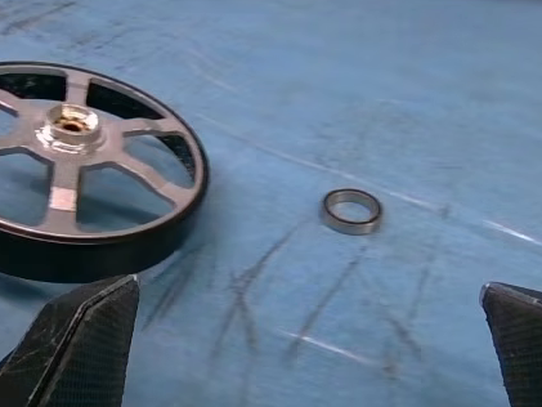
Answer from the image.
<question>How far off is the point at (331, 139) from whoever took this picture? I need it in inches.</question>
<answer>8.1 inches</answer>
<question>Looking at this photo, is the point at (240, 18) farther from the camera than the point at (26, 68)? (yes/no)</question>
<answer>yes</answer>
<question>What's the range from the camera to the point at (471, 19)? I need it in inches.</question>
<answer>12.7 inches</answer>
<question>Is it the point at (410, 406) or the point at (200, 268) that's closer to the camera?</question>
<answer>the point at (410, 406)</answer>
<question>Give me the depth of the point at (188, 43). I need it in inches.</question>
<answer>10.7 inches</answer>
